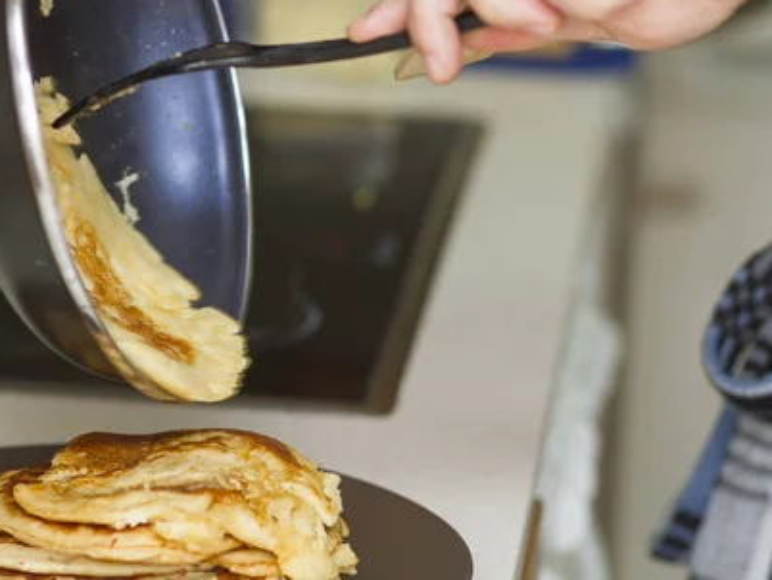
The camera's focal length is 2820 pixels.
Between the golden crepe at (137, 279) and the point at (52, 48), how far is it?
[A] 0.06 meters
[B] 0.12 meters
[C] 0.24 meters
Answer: B
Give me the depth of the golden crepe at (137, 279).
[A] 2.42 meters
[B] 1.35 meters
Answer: B
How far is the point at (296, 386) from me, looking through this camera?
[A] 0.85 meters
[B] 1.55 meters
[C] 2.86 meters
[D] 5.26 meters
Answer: B
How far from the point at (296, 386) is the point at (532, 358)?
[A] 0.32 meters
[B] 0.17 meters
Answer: B
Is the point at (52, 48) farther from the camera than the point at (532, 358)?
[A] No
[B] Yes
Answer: A
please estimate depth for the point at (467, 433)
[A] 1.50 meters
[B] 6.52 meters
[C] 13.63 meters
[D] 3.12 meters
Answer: A
